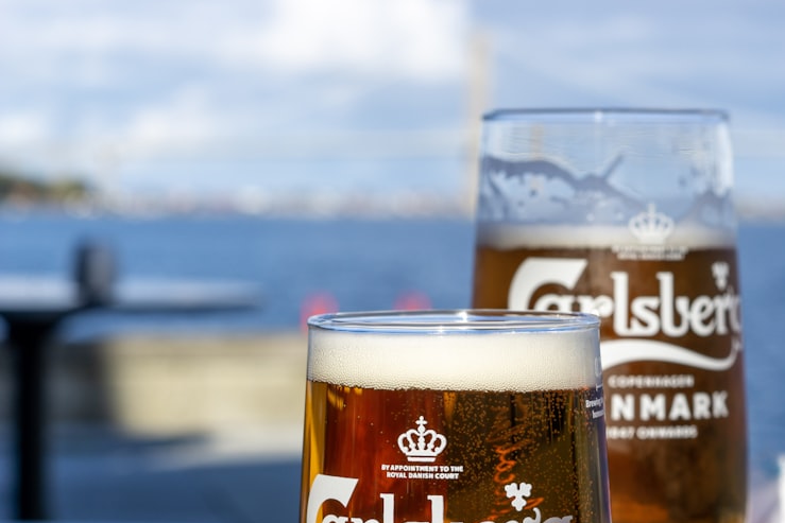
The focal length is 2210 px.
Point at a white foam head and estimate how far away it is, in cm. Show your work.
Position in the image: (454, 352)
Endpoints: (309, 350), (598, 352)
Size in the image = sqrt((598 - 309)^2 + (352 - 350)^2) = 289 px
True size: about 6.9 cm
Depth = focal length * true size / size in the image = 2210 * 6.9 / 289 = 52.8 cm
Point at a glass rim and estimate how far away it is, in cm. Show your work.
Position in the image: (453, 320)
Endpoints: (306, 323), (599, 320)
Size in the image = sqrt((599 - 306)^2 + (323 - 320)^2) = 293 px
True size: about 7.2 cm
Depth = focal length * true size / size in the image = 2210 * 7.2 / 293 = 54.3 cm
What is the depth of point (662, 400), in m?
0.628
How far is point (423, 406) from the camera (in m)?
0.518
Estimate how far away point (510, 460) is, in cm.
52.0
